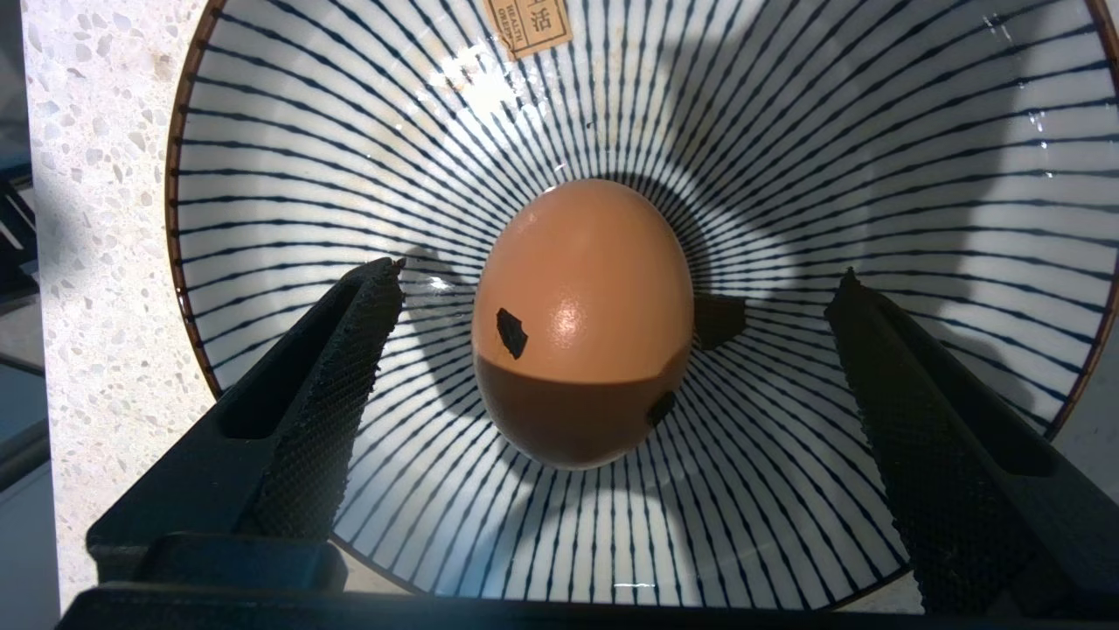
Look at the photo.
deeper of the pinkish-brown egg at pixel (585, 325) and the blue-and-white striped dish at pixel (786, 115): the blue-and-white striped dish
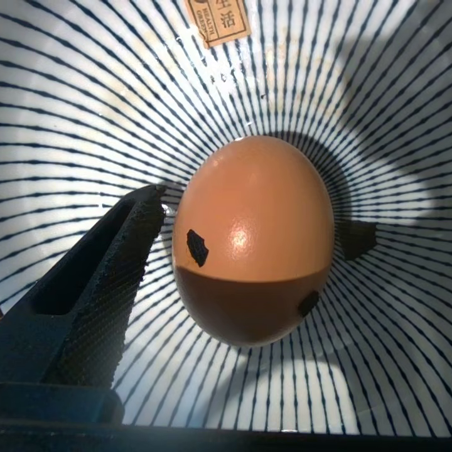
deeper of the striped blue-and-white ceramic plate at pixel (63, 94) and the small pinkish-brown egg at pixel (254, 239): the striped blue-and-white ceramic plate
